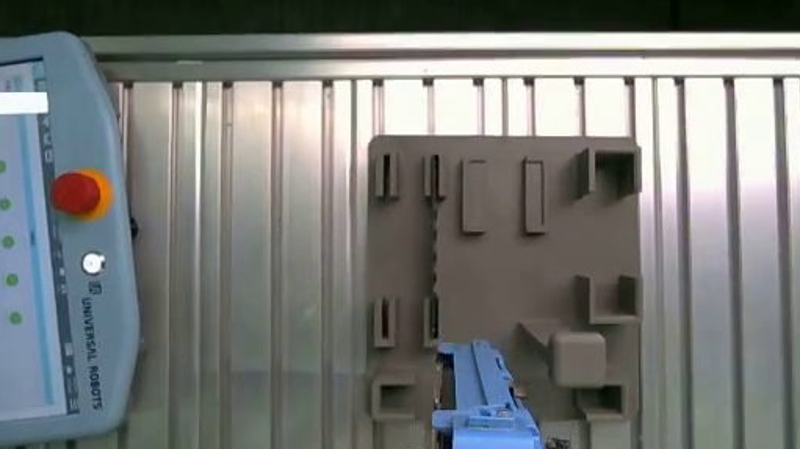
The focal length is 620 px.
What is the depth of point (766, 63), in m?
0.487
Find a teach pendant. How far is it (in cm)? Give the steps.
Pixel: (22, 249)
Opposite edges: (41, 35), (41, 440)
Apparent size = 440 − 35 = 405 px
Real size ≈ 29.2 cm
Distance from the camera = focal length × real size ÷ apparent size = 620 × 29.2 ÷ 405 = 44.7 cm
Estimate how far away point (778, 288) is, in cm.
48.0
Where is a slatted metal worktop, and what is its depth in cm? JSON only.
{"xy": [789, 282], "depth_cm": 48.1}
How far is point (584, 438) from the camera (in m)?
0.475
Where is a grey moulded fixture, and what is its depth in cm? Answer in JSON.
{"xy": [501, 249], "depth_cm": 47.1}
